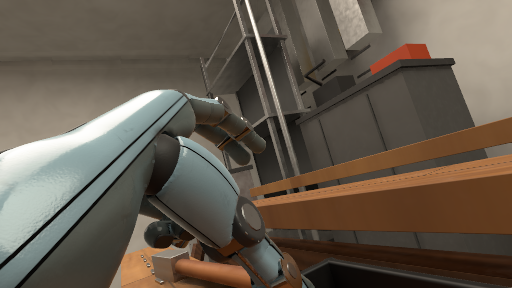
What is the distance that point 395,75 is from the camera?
180.9 centimetres

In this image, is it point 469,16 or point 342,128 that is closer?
point 342,128

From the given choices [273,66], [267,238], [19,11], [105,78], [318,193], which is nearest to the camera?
[267,238]

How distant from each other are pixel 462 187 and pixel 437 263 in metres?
0.259

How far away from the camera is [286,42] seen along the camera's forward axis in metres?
3.931

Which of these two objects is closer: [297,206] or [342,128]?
[297,206]

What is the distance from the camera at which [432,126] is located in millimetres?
1765

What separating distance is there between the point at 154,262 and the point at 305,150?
8.342ft

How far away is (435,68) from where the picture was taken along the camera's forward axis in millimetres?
1962

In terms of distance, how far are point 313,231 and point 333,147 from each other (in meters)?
0.797

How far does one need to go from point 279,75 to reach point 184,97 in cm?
330.4

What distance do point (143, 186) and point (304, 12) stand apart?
387.9 cm

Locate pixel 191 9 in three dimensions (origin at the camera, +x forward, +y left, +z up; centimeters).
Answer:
(463.6, 108.6, 226.4)

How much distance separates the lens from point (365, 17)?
9.230ft

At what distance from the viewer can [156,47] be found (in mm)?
5424

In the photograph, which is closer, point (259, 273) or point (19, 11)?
point (259, 273)

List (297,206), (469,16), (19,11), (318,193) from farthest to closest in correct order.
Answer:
(19,11)
(469,16)
(318,193)
(297,206)

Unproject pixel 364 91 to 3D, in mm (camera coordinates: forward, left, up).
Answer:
(2038, -803, 388)

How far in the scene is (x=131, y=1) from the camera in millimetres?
4122

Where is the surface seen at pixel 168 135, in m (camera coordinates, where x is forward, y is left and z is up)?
(0.116, 0.037, 0.004)

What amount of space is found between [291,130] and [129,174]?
3.264m

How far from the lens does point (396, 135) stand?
1.872m

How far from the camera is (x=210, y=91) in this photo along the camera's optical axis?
13.461 feet
